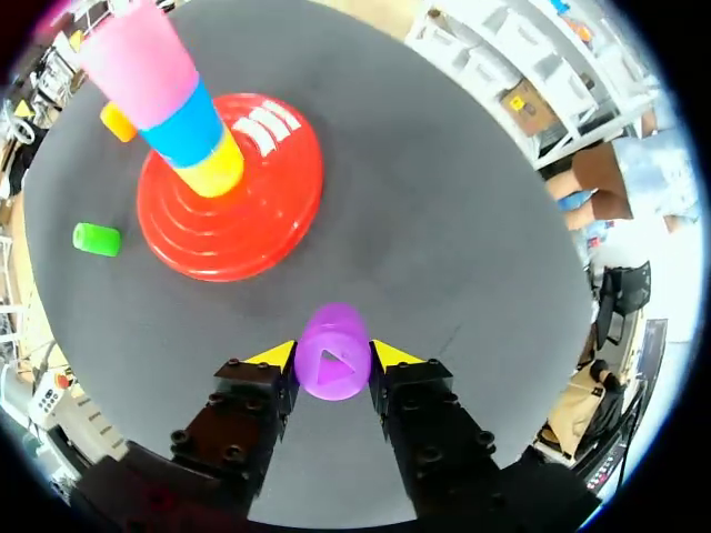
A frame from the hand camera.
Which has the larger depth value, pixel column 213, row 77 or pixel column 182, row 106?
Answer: pixel column 213, row 77
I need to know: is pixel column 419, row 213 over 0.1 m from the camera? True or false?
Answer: true
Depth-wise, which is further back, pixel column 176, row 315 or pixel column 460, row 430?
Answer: pixel column 176, row 315
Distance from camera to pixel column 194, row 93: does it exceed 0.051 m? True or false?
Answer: true
